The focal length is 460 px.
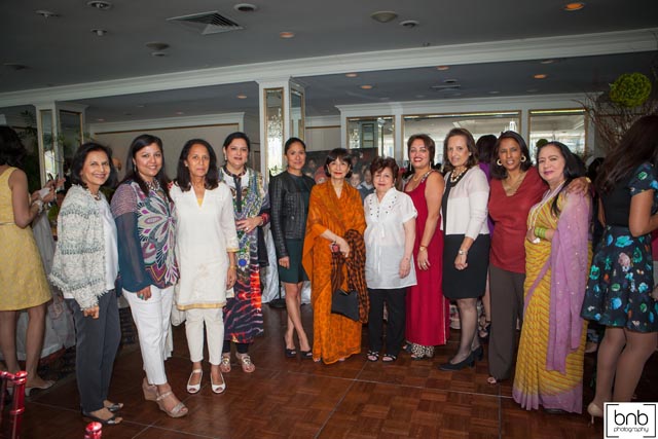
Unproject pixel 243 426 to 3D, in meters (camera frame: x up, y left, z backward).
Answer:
(-1.15, 0.48, -2.54)

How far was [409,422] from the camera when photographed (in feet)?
8.38

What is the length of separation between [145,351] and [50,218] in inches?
103

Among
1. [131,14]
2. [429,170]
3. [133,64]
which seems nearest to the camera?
[429,170]

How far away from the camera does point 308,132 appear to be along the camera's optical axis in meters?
12.4

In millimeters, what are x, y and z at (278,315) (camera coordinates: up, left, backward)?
(-987, 526, -4703)

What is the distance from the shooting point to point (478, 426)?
2.50 meters

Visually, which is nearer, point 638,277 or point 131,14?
point 638,277

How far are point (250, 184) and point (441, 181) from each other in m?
1.35

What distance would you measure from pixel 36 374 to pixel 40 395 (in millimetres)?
162

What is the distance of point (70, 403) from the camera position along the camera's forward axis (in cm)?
284

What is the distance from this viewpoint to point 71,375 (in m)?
3.30

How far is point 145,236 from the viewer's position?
2.50m

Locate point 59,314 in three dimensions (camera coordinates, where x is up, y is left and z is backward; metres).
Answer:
(-0.75, 2.15, -3.63)

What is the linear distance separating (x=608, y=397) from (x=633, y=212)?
3.43ft

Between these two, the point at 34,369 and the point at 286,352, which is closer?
the point at 34,369

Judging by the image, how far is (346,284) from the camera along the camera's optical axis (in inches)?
128

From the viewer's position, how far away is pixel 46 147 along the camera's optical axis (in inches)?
349

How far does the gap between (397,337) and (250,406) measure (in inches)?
46.8

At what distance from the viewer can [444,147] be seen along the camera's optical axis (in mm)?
3178

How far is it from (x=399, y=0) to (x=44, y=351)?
4329mm

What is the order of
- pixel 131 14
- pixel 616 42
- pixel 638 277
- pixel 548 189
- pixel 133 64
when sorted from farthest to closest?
pixel 133 64 > pixel 616 42 > pixel 131 14 > pixel 548 189 > pixel 638 277

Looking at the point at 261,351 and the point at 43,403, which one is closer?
the point at 43,403
